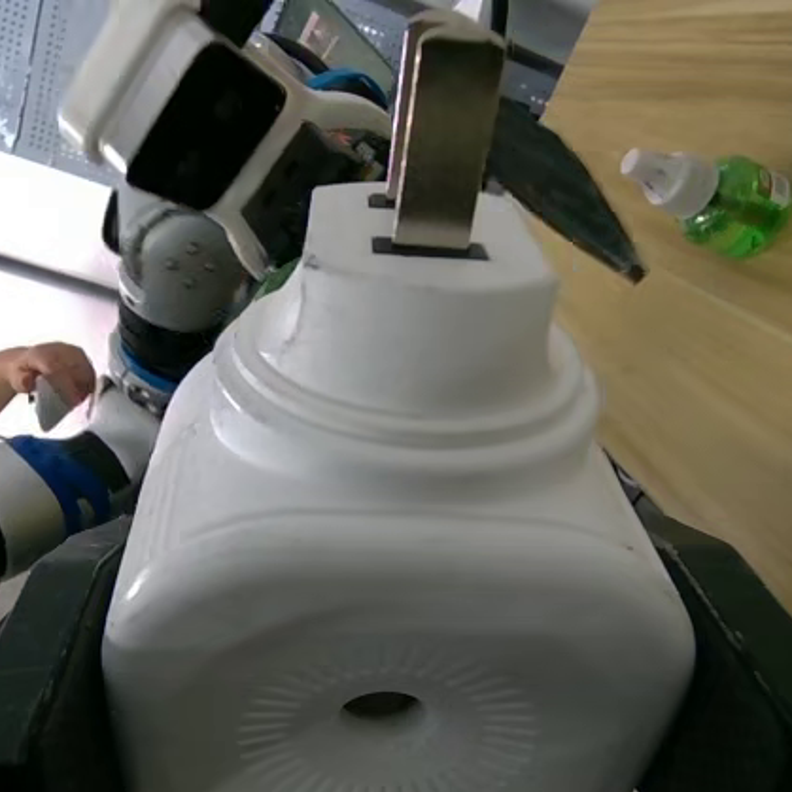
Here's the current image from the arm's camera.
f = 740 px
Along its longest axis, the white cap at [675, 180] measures 4.7 cm.
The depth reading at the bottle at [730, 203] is 35.5 cm.
